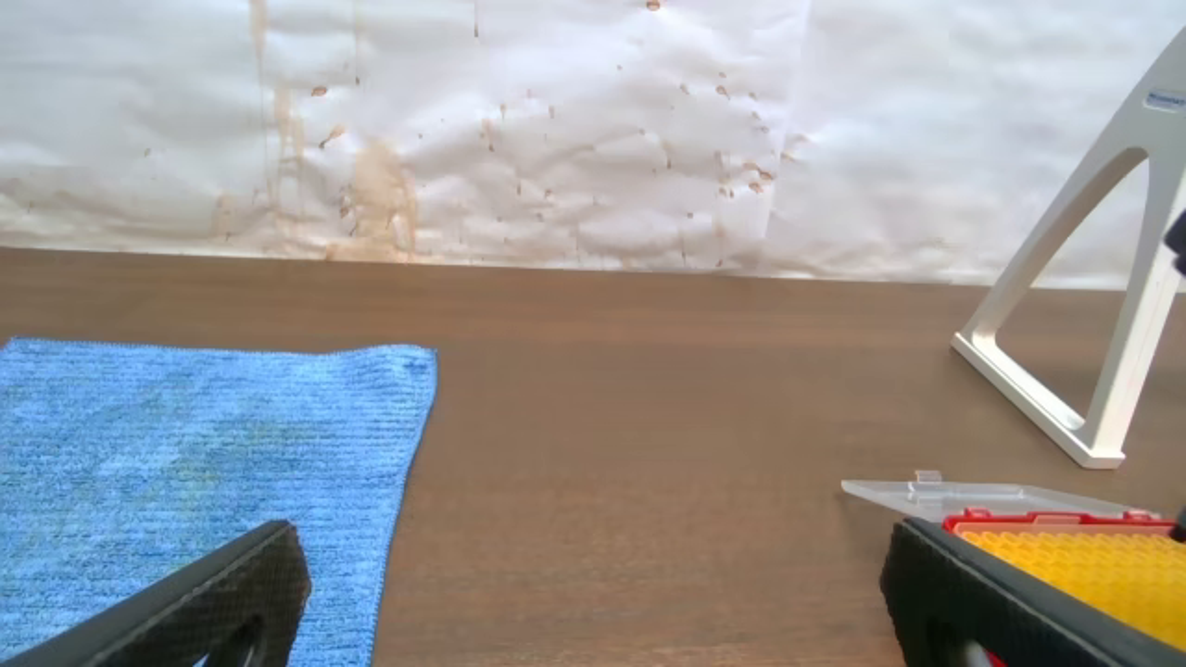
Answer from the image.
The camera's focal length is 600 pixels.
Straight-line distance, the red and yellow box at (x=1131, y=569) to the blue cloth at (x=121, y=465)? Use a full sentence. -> In the real scene, the red and yellow box at (x=1131, y=569) and the blue cloth at (x=121, y=465) are separated by 485 millimeters, point to point.
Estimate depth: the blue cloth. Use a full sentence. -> From the look of it, the blue cloth is 318 millimeters from the camera.
